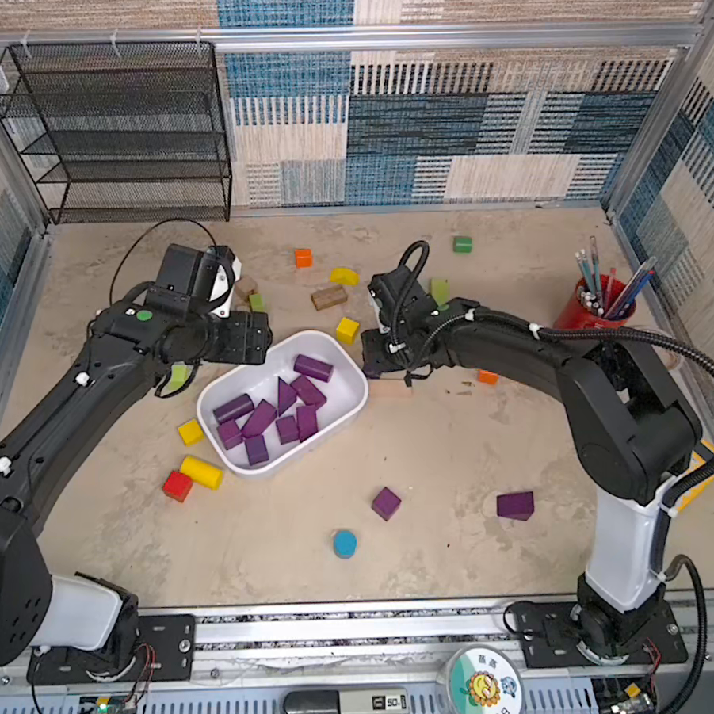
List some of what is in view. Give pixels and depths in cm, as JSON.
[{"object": "purple cube", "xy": [386, 502], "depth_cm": 84.6}, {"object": "purple cube near yellow", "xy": [287, 427], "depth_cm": 91.7}, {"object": "purple cube", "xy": [230, 434], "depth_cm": 90.5}, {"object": "purple rectangular block", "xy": [263, 414], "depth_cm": 93.5}, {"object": "blue round disc block", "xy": [345, 539], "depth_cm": 81.3}, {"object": "red pencil bucket", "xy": [602, 303], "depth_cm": 98.4}]
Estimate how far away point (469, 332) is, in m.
0.671
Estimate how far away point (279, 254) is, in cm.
116.2
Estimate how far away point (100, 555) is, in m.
0.826
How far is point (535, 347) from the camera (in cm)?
59.4
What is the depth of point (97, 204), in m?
1.247
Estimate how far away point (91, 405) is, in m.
0.512
